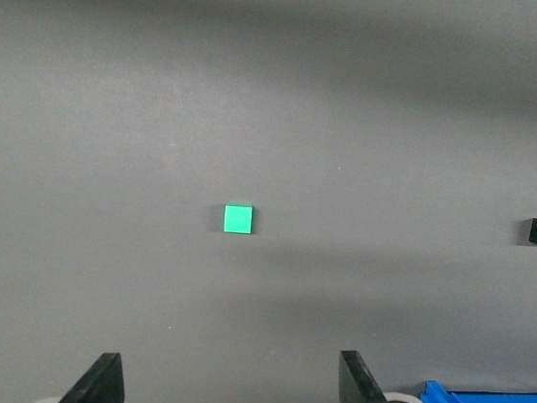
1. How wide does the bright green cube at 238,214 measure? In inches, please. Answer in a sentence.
The width of the bright green cube at 238,214 is 1.4 in.
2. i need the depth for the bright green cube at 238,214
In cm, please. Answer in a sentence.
The camera sees the bright green cube at 238,214 at a depth of 50.1 cm.
